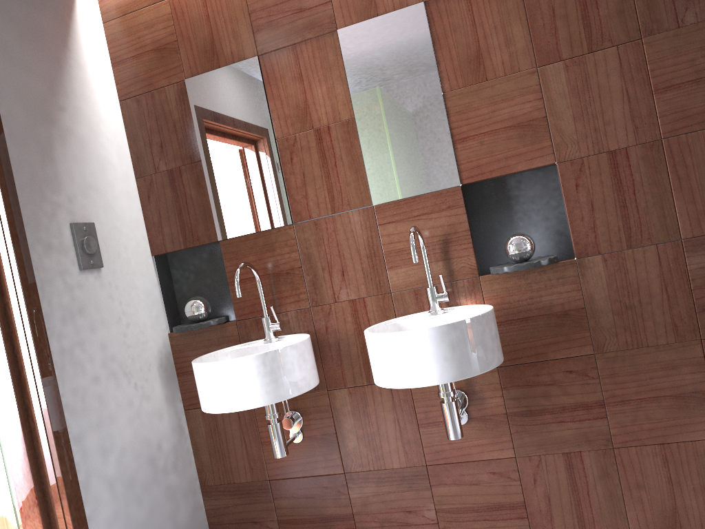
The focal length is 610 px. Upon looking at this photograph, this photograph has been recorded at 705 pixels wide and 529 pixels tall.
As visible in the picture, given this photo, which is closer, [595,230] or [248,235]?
[595,230]

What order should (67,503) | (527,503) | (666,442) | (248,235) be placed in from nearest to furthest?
(67,503), (666,442), (527,503), (248,235)

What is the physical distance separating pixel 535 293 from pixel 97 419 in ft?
4.97

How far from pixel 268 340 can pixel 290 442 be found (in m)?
0.38

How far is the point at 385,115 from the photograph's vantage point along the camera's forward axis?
214 cm

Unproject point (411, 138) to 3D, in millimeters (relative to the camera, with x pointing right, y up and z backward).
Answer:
(204, 436, -2118)

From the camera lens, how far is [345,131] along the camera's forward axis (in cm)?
219

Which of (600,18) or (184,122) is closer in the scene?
(600,18)

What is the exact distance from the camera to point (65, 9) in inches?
88.7

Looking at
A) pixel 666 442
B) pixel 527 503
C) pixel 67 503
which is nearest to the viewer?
pixel 67 503

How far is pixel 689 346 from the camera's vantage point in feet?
6.29

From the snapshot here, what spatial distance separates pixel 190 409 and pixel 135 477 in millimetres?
381

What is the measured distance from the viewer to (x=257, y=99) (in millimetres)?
2273

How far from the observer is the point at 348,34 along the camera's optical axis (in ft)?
7.07

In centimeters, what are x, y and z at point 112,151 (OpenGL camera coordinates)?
(-93, 44, -236)

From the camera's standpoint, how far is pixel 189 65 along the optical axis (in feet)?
7.71

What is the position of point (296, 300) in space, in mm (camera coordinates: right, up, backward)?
(-211, -136, -2293)

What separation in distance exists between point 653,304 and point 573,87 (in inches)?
29.0

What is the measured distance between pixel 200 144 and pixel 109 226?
1.51 feet

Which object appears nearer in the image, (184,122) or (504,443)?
(504,443)

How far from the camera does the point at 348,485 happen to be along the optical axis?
90.0 inches

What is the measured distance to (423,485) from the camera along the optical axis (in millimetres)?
2202

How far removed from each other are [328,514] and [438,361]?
0.95m
